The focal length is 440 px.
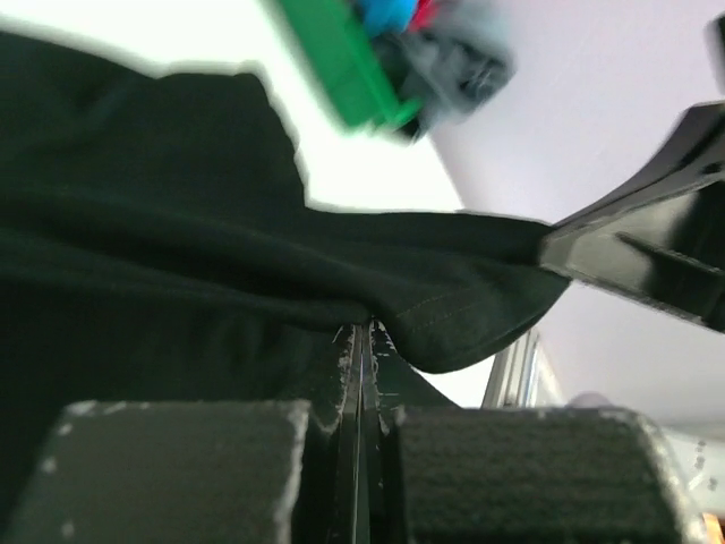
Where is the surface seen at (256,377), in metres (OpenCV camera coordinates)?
(-0.063, 0.062, 0.259)

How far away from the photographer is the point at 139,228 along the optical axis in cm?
20.4

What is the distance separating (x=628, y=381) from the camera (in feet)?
2.397

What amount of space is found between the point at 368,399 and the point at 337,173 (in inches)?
14.01

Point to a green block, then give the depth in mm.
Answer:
(354,62), 403 mm

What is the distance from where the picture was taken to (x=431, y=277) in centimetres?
17.4

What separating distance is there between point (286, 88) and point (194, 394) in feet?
0.918

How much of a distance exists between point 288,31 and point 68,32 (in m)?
0.218

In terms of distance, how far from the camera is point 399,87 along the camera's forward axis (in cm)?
44.2

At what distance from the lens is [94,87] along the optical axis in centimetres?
24.6

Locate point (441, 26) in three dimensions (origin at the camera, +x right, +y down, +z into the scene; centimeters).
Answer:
(7.9, -25.2, 45.4)

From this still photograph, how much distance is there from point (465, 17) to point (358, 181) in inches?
8.62

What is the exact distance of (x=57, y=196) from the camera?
0.197 metres

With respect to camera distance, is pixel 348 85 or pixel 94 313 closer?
pixel 94 313

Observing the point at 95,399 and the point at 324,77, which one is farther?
the point at 324,77

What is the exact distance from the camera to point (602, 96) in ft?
1.816

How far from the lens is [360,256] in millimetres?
189

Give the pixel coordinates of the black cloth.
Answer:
(171, 227)
